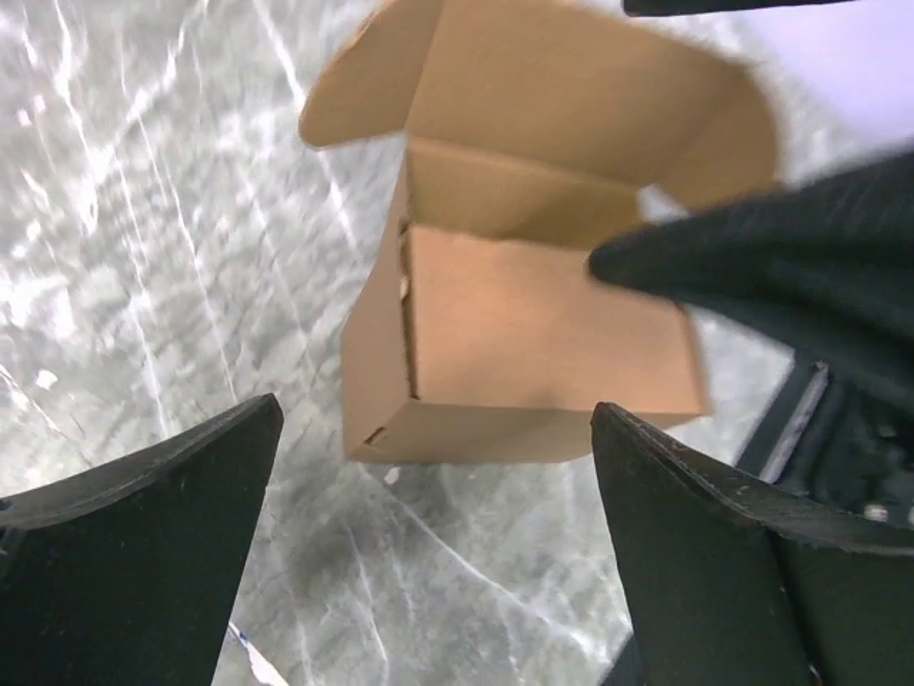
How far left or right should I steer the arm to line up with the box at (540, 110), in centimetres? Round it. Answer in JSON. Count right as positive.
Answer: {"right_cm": 3}
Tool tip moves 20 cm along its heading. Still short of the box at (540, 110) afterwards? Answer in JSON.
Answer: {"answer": false}
